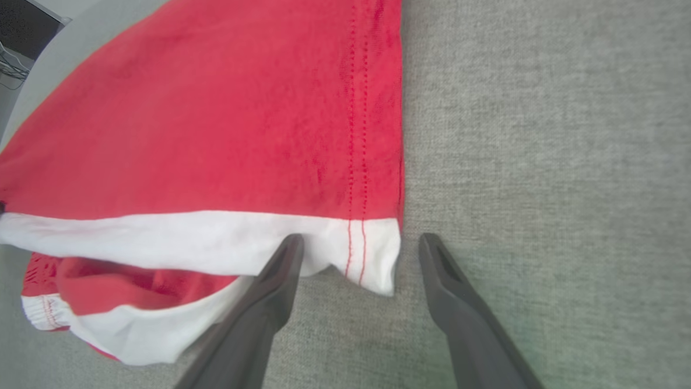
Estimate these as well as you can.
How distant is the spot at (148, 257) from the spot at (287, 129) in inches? 3.1
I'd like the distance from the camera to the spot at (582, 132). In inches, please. 3.3
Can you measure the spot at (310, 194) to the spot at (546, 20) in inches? 4.0
